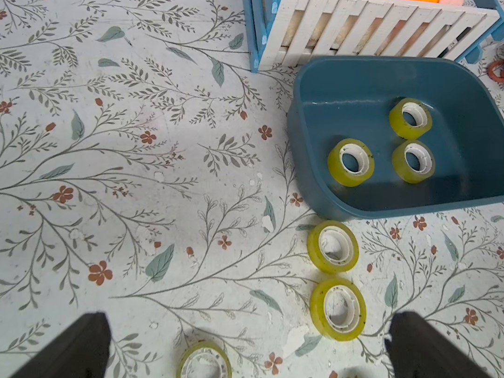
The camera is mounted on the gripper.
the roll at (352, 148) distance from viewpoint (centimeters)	35.7
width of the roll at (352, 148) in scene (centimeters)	4.9
